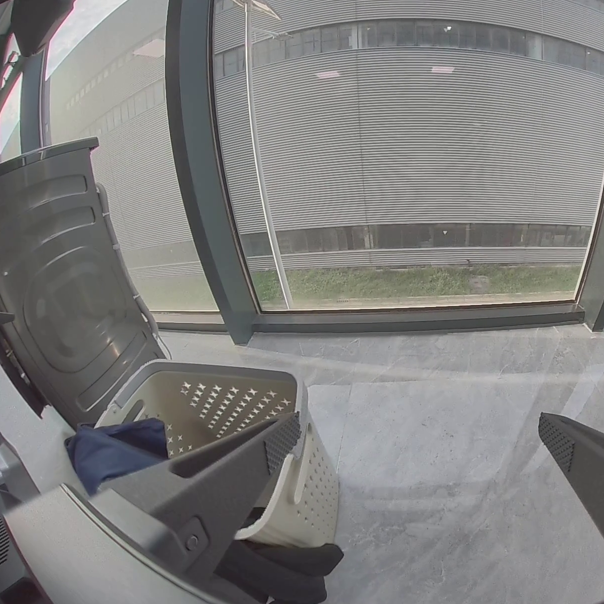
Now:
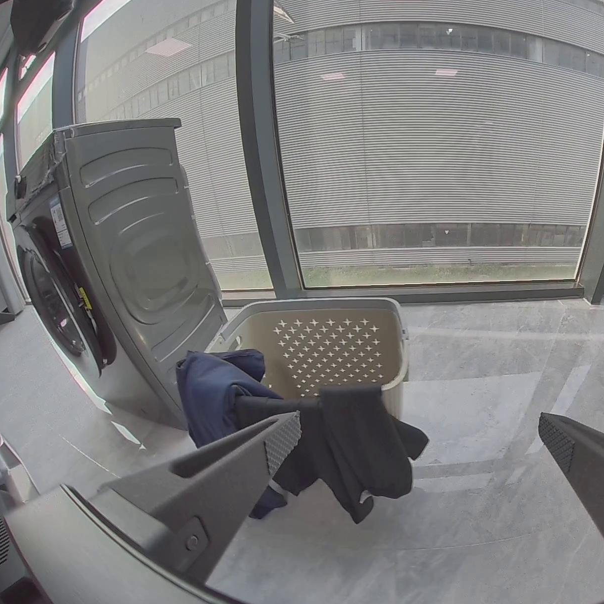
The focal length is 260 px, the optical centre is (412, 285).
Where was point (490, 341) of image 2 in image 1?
[464, 386]
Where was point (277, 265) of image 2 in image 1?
[221, 291]
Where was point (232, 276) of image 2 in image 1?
[188, 298]
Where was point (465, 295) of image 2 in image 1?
[441, 323]
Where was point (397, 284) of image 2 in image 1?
[368, 308]
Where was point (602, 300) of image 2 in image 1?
out of view
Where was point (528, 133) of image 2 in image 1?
[518, 126]
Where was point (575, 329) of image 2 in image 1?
[572, 367]
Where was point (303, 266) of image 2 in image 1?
[258, 288]
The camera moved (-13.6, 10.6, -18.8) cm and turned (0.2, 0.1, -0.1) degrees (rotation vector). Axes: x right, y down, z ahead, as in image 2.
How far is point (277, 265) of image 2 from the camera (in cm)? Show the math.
In image 1: (221, 291)
Lens distortion: too large to triangulate
Depth ≈ 100.1 cm
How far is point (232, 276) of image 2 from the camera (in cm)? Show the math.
In image 1: (188, 298)
Lens distortion: too large to triangulate
Depth ≈ 118.0 cm
